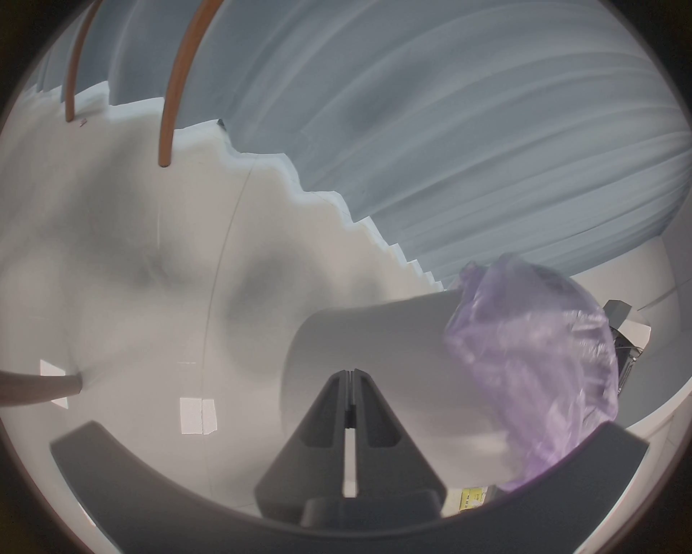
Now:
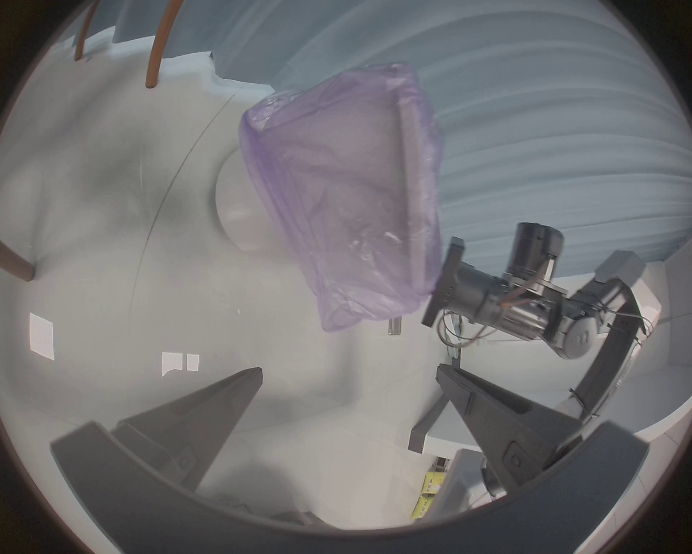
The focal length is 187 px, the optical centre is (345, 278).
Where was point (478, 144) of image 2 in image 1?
[480, 191]
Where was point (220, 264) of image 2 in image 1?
[278, 350]
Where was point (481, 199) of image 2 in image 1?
[484, 234]
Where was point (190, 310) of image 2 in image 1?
[259, 396]
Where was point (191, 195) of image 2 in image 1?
[239, 289]
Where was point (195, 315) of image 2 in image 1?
[264, 399]
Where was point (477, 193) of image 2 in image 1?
[480, 230]
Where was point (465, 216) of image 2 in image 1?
[470, 249]
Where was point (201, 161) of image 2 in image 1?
[240, 251]
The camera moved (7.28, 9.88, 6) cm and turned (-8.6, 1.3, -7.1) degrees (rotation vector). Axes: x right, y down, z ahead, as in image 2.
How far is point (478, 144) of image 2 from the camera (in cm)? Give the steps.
Match in image 1: (480, 191)
Lens distortion: too large to triangulate
Depth by eye ≈ 41.4 cm
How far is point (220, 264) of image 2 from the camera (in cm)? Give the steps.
Match in image 1: (278, 350)
Lens distortion: too large to triangulate
Depth by eye ≈ 30.8 cm
